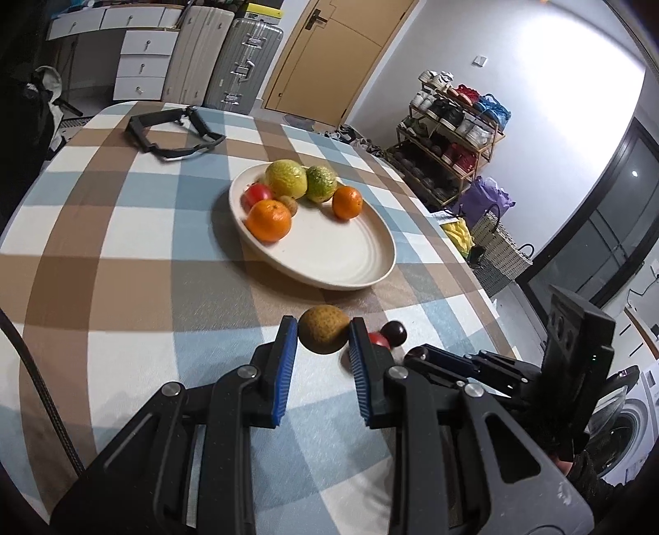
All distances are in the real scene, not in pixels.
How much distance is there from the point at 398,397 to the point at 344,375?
0.401ft

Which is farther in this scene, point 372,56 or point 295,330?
point 372,56

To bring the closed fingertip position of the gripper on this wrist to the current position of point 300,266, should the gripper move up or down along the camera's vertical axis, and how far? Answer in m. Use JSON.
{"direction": "up", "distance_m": 0.027}

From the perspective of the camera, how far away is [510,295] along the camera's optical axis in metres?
1.74

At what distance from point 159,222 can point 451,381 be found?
11.27 inches

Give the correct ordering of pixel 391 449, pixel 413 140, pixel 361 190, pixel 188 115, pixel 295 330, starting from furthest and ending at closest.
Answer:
1. pixel 413 140
2. pixel 361 190
3. pixel 188 115
4. pixel 391 449
5. pixel 295 330

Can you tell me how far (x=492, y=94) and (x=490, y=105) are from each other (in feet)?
1.02

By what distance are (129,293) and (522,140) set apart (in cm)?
199.0

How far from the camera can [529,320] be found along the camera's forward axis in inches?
64.98

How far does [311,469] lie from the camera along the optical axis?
0.12 m

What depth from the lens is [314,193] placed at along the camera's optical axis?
11.84 inches

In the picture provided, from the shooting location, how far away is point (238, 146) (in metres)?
0.36

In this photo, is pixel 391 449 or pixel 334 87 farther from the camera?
pixel 334 87

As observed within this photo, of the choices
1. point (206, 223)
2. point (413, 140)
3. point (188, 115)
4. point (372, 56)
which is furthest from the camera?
point (372, 56)

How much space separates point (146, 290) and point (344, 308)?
0.17m

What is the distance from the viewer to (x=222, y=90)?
4.201 ft

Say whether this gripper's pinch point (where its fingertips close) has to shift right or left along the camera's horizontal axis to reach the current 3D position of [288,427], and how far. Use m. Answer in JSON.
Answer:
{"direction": "left", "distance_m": 0.022}

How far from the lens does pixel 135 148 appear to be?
24.7cm

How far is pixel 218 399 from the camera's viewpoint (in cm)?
6.4

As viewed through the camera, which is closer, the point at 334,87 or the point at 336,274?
the point at 336,274

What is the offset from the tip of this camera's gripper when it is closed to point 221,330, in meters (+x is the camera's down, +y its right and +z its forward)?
(0.017, -0.072, 0.035)

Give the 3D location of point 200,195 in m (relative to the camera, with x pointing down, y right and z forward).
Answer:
(-0.068, -0.132, 0.247)

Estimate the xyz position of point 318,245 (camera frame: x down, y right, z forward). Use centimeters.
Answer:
(-1.5, -0.5, 27.4)

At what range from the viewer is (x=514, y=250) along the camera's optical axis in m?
0.90

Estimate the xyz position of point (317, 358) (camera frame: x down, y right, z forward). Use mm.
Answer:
(77, -4, 186)

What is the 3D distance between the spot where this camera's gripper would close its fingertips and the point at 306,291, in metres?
0.10

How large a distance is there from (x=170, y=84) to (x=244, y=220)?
1.59 m
